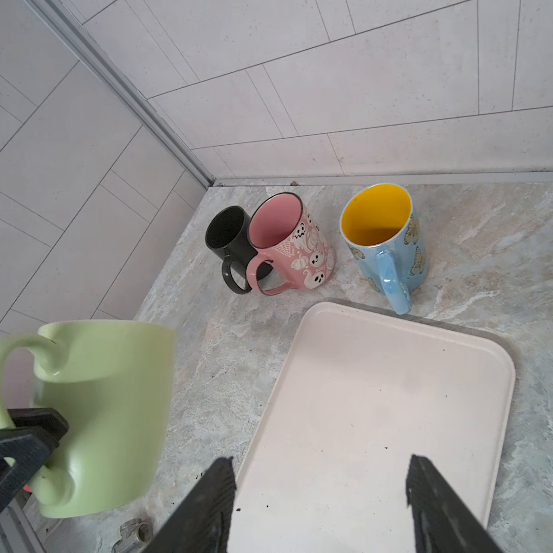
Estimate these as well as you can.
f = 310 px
Prompt: Loading items starting from the right side of the image, is the light green mug at (102, 363) loaded after or before the pink mug at (290, 252)?
Response: after

Prompt: If a robot sorting these two by position mixed up its rule and ordered them left-to-right instead of right-to-left, which comes first, the light green mug at (102, 363) or the pink mug at (290, 252)?
Response: the light green mug

Prompt: With two side-by-side cameras at this spot, which would have the bigger pixel offset between views: the light green mug at (102, 363) or the blue mug at (379, 221)?
Response: the light green mug

Prompt: If the blue mug at (379, 221) were shoved to the left across the picture, would it head toward the middle or the edge?
Response: the middle

